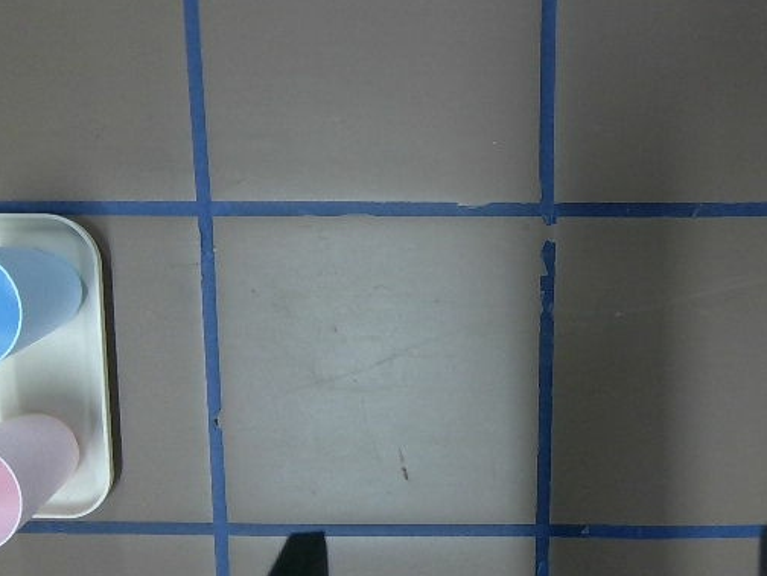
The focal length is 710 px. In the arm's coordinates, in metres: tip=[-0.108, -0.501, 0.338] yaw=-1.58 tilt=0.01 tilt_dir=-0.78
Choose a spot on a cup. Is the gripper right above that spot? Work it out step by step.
Cup: at (35, 450)
Spot straight below the gripper: (503, 317)
Offset right in the picture ≈ -0.312 m
Offset up in the picture ≈ -0.074 m
Picture right, in the arm's axes = (cos(yaw), sin(yaw)) = (cos(-1.58), sin(-1.58)) = (-0.009, -1.000)
Picture up, in the arm's axes = (-sin(yaw), cos(yaw)) = (1.000, -0.009)
Move = offset right × picture right + offset up × picture up = -0.312 × (-0.009, -1.000) + (-0.074) × (1.000, -0.009) = (-0.071, 0.313) m
Goal = tip + move = (-0.108, -0.501) + (-0.071, 0.313) = (-0.179, -0.188) m
Length of the move = √((-0.071)² + 0.313²) = 0.321 m
Lined up (within 0.02 m)? 0.321 ≥ 0.02, so no
